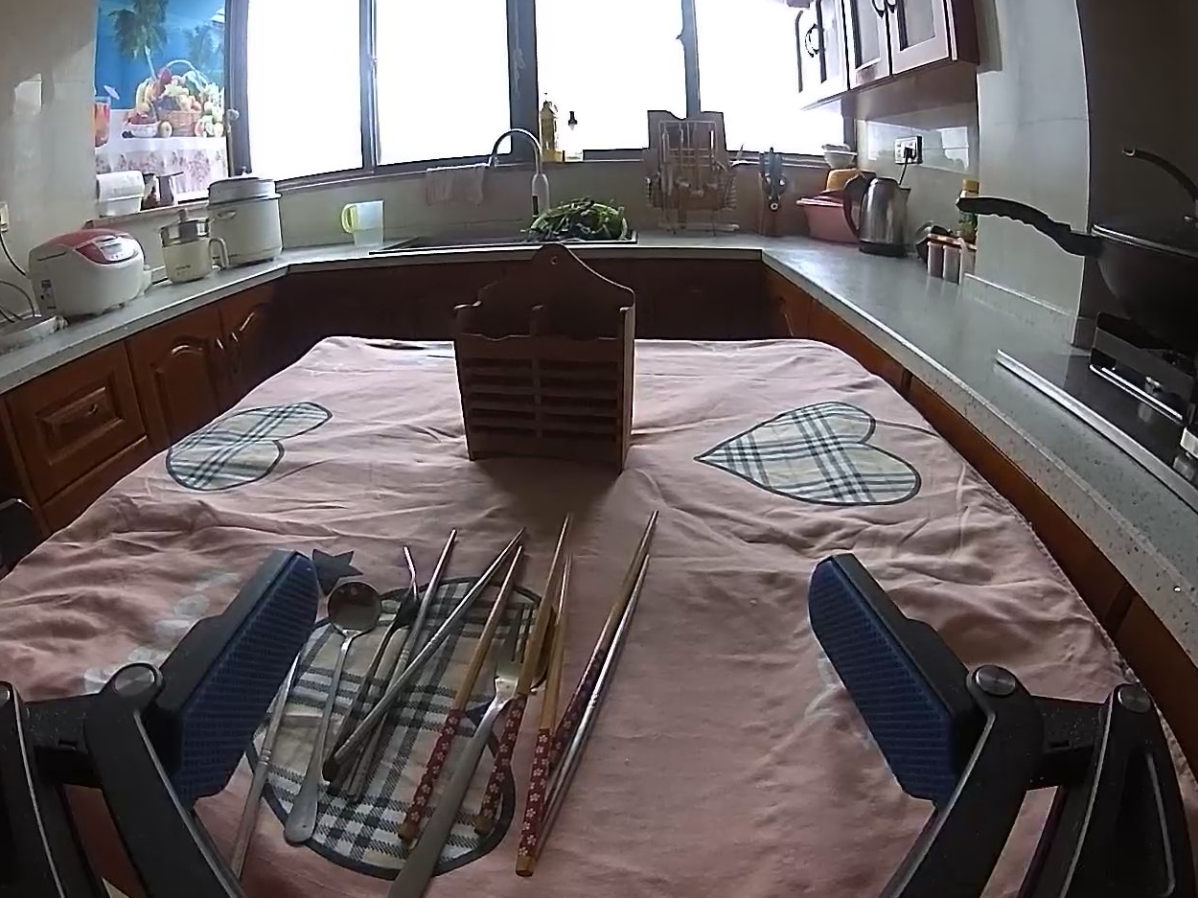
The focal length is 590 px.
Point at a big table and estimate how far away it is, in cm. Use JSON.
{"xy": [740, 686], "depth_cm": 26.6}
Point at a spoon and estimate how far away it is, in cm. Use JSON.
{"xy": [347, 614], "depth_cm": 33.0}
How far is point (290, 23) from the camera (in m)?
2.132
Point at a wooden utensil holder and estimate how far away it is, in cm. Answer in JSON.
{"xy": [545, 389], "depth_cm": 49.8}
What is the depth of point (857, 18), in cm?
122.7
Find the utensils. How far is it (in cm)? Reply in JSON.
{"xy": [458, 706], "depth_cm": 26.0}
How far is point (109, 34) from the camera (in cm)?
137.2
